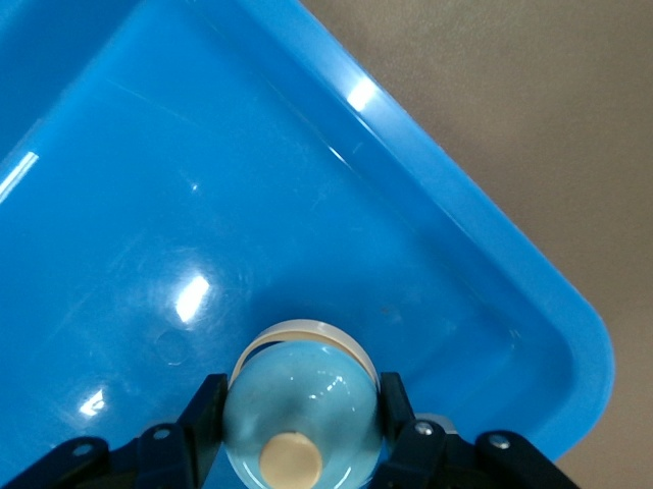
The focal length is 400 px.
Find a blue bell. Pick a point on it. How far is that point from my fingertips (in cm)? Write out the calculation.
Where the fingertips would meet: pixel (302, 389), depth ≈ 16.4 cm
Blue bell: pixel (302, 405), depth ≈ 12.8 cm
Ahead = object depth − fingertip depth = 12.8 − 16.4 = -3.6 cm
Right of the fingertips ≈ 0.2 cm
Down from the fingertips ≈ -0.8 cm
Straight-line distance = √(ahead² + right² + down²) = √((-3.6)² + 0.2² + (-0.8)²) = 3.7 cm
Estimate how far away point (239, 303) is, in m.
0.17
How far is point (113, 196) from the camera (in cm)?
17.2
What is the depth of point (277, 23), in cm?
13.4
